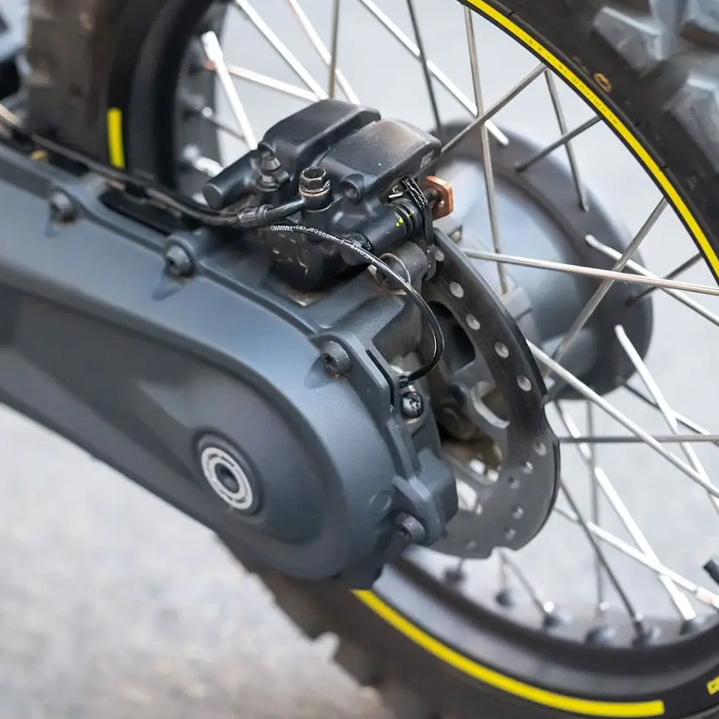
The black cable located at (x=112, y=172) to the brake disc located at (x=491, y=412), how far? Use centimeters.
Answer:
25.3
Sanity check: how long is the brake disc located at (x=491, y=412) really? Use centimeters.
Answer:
17.8
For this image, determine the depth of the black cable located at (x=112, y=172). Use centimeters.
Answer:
109.9
